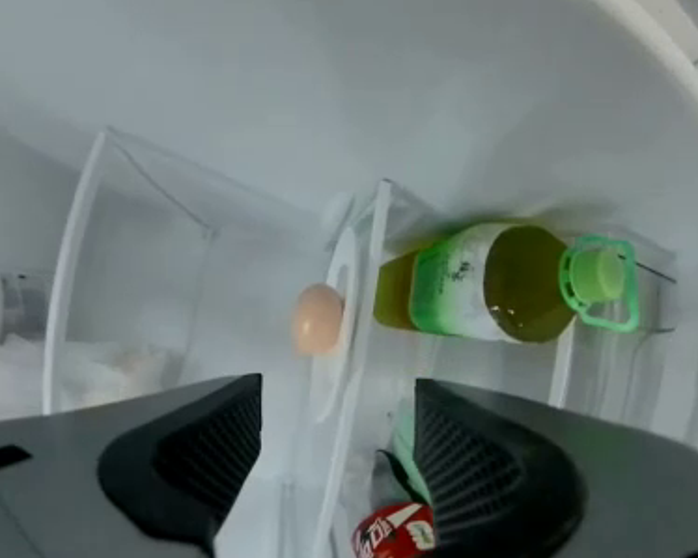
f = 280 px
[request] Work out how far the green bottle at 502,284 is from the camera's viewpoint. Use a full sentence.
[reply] Relative to the camera, the green bottle at 502,284 sits at a depth of 17.3 centimeters.
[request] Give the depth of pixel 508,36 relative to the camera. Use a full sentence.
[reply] Pixel 508,36 appears at a camera distance of 6.4 centimeters.
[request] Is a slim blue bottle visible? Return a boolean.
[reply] false
